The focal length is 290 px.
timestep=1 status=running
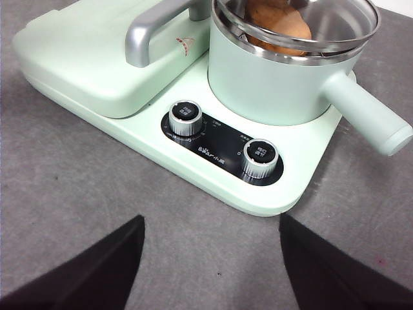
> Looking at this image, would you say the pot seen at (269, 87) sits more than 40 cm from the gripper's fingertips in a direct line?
No
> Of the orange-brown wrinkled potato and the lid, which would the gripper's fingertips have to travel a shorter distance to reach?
The orange-brown wrinkled potato
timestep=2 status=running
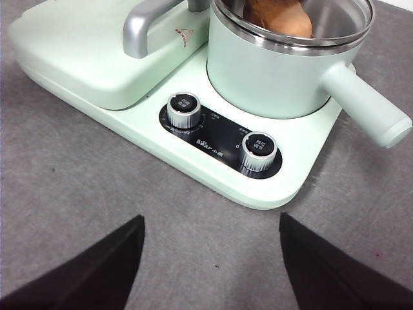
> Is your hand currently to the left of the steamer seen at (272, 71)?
Yes
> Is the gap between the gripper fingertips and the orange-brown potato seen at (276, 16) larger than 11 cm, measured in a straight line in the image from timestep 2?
Yes
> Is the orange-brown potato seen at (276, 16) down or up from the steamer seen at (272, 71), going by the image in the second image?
Up
